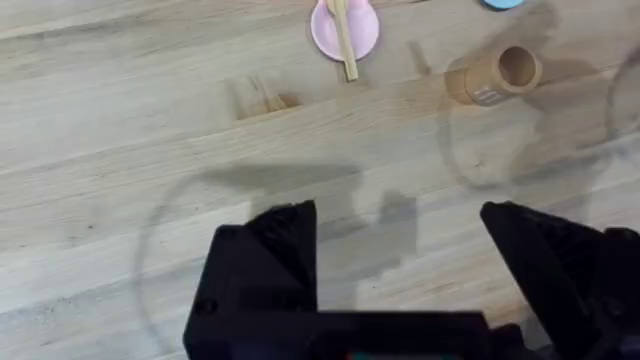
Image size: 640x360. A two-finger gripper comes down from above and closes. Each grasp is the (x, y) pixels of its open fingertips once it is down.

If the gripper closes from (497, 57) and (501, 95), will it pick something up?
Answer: No

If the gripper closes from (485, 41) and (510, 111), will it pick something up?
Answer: Yes

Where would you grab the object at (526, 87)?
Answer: [[485, 45], [513, 106]]

